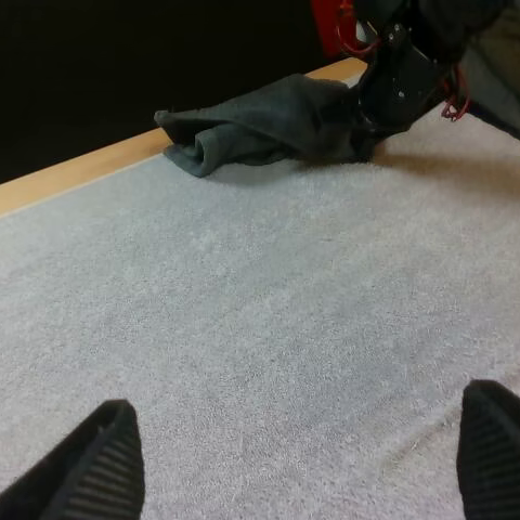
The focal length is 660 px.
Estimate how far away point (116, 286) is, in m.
0.58
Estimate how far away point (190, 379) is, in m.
0.51
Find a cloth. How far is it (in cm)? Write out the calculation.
Position in the image: (298, 116)
Endpoints: (258, 90), (265, 164)
Span in pixels = sqrt((265 - 258)^2 + (164 - 90)^2) = 74 px
True span: about 7.7 cm
Distance = focal length * true span / span in pixels = 660 * 7.7 / 74 = 68.7 cm
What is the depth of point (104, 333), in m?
0.54
